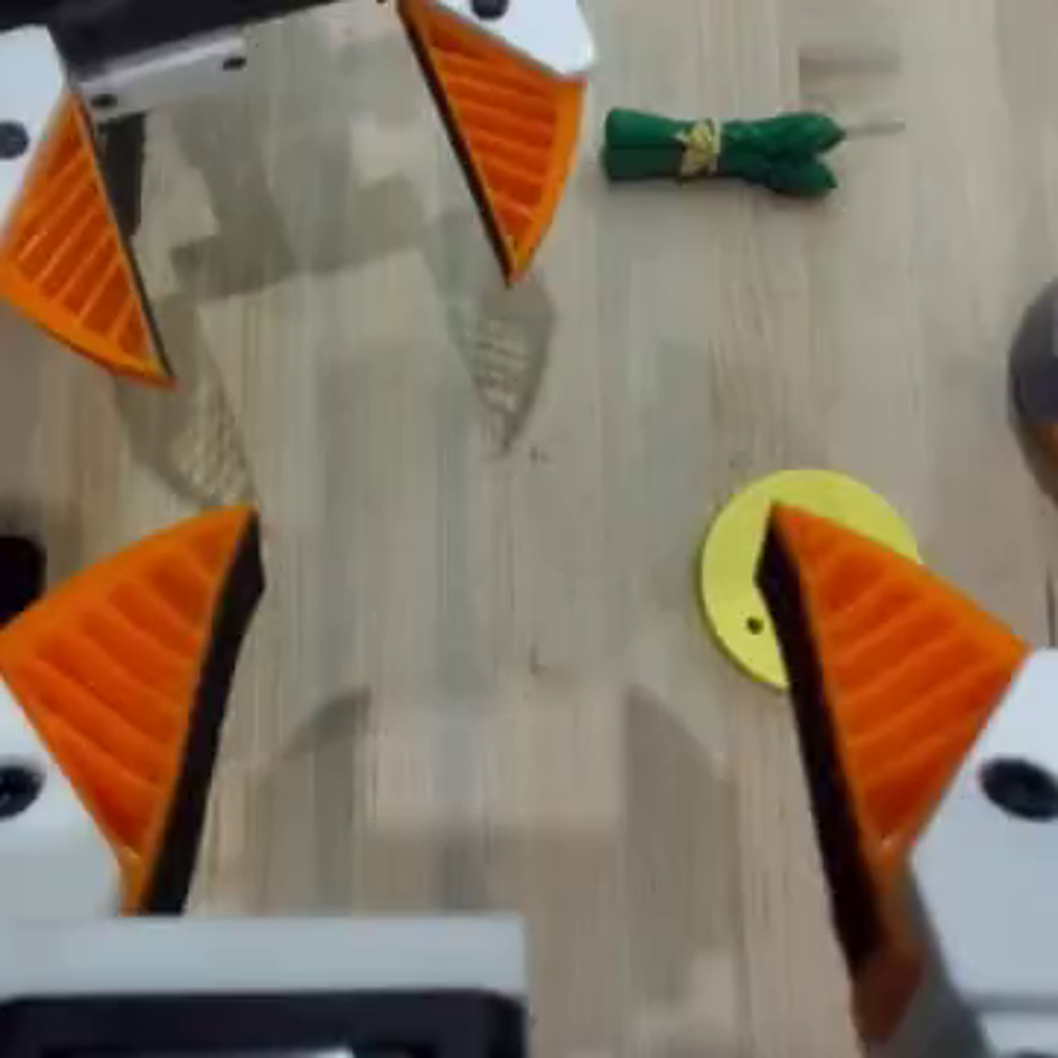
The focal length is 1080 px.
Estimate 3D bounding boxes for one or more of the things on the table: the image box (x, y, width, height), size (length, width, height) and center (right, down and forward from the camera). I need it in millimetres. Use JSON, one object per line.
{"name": "green bundled cord", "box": [602, 109, 244, 88], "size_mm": [100, 30, 27], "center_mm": [81, -163, 464]}

